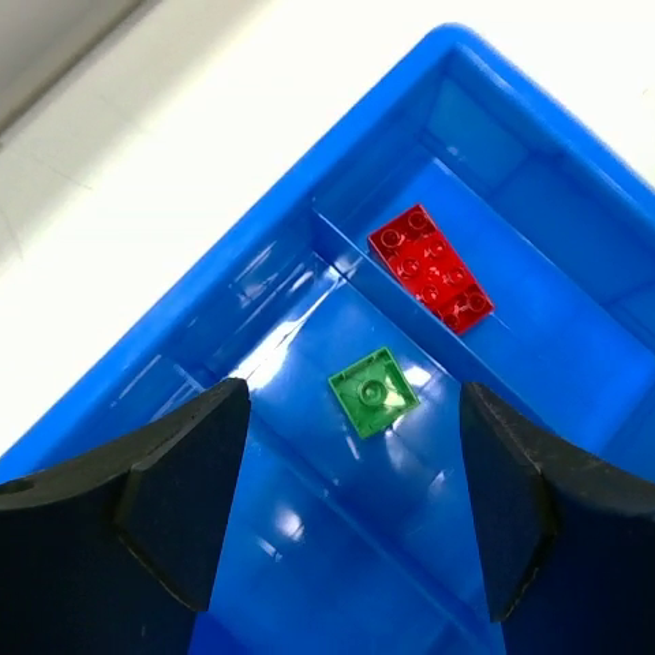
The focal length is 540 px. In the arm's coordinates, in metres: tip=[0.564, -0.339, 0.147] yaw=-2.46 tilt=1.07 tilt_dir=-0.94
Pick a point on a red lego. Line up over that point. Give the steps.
Red lego: at (412, 246)
Going straight down, the gripper lands at: (340, 408)
Offset right in the picture ≈ 0.032 m
Offset up in the picture ≈ 0.078 m
Picture right, in the arm's axes = (cos(yaw), sin(yaw)) = (cos(-2.46), sin(-2.46)) = (-0.777, -0.630)
Picture up, in the arm's axes = (-sin(yaw), cos(yaw)) = (0.630, -0.777)
Move = offset right × picture right + offset up × picture up = 0.032 × (-0.777, -0.630) + 0.078 × (0.630, -0.777) = (0.024, -0.081) m
New position = tip + move = (0.564, -0.339) + (0.024, -0.081) = (0.588, -0.420) m
Distance to move = √(0.024² + (-0.081)²) = 0.084 m
Lined up before moving (within 0.02 m)? 0.084 ≥ 0.02, so no
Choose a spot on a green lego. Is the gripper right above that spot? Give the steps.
Green lego: at (373, 389)
Going straight down, the gripper lands at: (340, 408)
Offset right in the picture ≈ 0.014 m
Offset up in the picture ≈ 0.009 m
Picture right, in the arm's axes = (cos(yaw), sin(yaw)) = (cos(-2.46), sin(-2.46)) = (-0.777, -0.630)
Picture up, in the arm's axes = (-sin(yaw), cos(yaw)) = (0.630, -0.777)
Move = offset right × picture right + offset up × picture up = 0.014 × (-0.777, -0.630) + 0.009 × (0.630, -0.777) = (-0.005, -0.016) m
New position = tip + move = (0.564, -0.339) + (-0.005, -0.016) = (0.559, -0.355) m
Distance to move = √((-0.005)² + (-0.016)²) = 0.017 m
Lined up (within 0.02 m)? 0.017 < 0.02, so yes
